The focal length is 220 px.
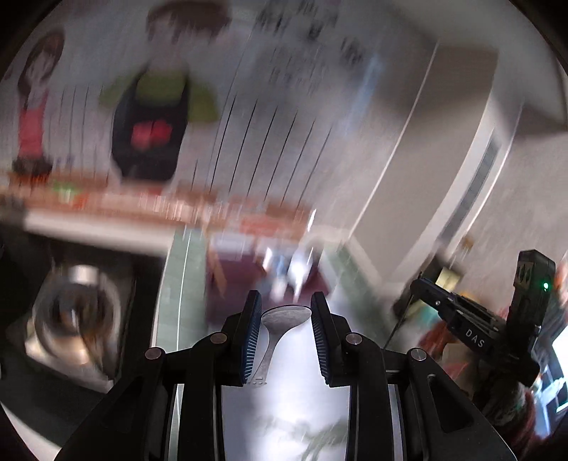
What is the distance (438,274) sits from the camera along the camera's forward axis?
1.244 ft

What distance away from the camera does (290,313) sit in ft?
0.423

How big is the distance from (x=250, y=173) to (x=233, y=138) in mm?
85

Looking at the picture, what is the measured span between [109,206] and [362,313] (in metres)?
0.630

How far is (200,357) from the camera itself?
0.065 meters

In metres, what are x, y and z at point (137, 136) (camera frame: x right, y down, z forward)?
(-0.288, -0.202, 0.320)

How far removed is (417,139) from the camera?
39.5 centimetres

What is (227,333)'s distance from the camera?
83 millimetres

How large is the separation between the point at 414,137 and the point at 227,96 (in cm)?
41.4

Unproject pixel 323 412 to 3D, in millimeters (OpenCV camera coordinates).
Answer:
(59, 262, 252)

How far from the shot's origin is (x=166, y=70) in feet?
0.845

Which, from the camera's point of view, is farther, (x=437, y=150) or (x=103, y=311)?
(x=437, y=150)

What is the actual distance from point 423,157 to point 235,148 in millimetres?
399

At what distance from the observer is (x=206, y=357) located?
0.212 ft

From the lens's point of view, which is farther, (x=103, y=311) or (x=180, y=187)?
(x=180, y=187)

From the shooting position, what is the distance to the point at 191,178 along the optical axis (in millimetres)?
409

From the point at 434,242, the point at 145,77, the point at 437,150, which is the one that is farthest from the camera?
the point at 434,242

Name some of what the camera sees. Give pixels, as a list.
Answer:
- metal spoon (280,322)
